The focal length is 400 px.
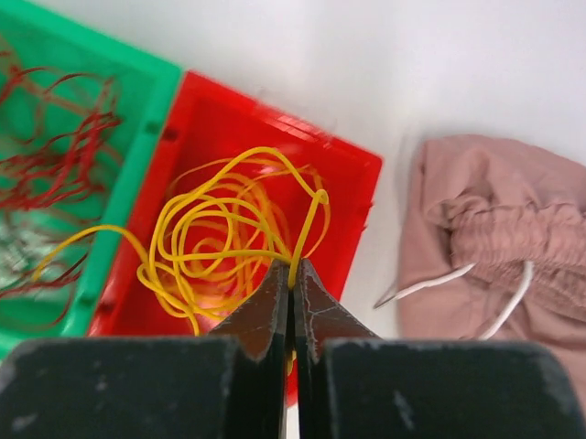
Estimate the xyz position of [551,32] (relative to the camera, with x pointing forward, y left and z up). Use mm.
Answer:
(371, -246, 178)

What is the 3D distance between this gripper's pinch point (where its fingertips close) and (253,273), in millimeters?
114

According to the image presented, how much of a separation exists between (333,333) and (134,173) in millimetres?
149

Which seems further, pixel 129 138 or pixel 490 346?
pixel 129 138

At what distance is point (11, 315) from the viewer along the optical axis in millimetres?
229

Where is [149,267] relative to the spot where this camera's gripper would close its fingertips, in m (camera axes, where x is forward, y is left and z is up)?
(0.046, 0.070, -0.006)

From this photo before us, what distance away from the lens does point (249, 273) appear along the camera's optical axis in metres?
0.259

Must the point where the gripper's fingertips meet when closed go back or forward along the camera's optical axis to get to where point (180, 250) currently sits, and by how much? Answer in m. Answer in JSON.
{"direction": "forward", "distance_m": 0.074}

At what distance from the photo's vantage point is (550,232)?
26.9cm

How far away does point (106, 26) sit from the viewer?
260 millimetres

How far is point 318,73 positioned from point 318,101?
0.022 metres

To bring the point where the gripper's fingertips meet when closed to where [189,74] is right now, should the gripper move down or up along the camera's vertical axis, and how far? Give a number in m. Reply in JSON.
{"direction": "up", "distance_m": 0.090}

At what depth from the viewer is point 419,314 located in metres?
0.309

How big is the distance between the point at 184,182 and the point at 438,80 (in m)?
0.230

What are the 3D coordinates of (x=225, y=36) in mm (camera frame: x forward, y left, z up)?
(282, 48, 131)

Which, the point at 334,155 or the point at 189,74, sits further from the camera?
the point at 334,155

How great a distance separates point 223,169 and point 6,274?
0.146 meters

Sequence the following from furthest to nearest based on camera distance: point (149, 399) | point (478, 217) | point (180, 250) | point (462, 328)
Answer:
point (462, 328), point (478, 217), point (180, 250), point (149, 399)

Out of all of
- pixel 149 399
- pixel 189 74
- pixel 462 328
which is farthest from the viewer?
pixel 462 328

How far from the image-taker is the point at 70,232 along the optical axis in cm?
24.8

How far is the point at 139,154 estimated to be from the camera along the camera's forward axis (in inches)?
7.63

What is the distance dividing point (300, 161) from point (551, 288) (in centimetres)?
22.3

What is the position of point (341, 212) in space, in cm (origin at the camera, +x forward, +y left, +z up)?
(24.1, -2.9, 0.4)

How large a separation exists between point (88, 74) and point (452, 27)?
0.953 feet

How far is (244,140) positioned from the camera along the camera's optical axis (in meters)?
0.241

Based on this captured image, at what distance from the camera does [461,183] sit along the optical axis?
266 mm
